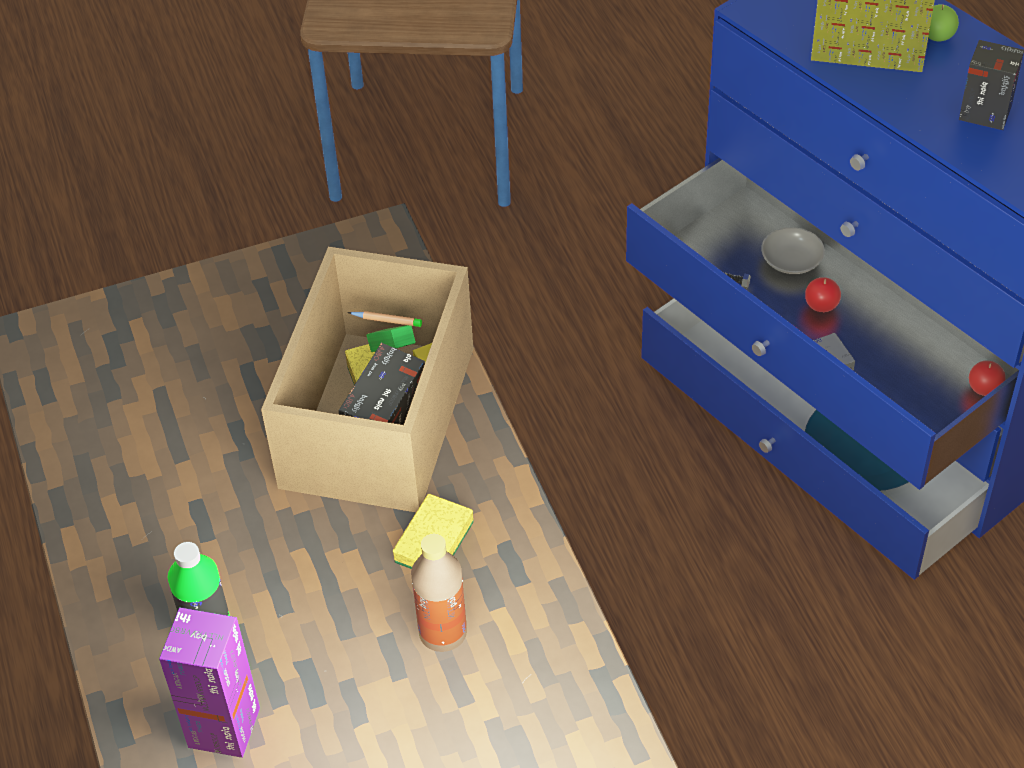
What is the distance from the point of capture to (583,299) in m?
4.00

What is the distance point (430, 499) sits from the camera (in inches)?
98.84

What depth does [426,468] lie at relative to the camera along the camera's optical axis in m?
2.53

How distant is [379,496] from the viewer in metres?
2.52

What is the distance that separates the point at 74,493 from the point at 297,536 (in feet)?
1.05

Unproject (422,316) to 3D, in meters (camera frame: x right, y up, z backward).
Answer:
(-0.127, 0.096, -2.671)

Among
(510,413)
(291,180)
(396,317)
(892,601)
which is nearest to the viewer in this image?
(396,317)

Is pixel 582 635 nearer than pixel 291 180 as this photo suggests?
Yes

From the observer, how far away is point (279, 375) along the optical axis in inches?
97.34

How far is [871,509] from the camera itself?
348.9 cm

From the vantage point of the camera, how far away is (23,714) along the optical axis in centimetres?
339.0

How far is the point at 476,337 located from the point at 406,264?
4.432 feet

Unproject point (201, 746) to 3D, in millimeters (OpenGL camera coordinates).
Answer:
(-379, -443, -2300)

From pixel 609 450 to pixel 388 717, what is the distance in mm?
1476

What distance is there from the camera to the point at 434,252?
4.11m

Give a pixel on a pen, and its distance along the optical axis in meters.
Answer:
(388,318), 2.602 meters

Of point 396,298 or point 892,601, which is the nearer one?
point 396,298

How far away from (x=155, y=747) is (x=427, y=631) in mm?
362
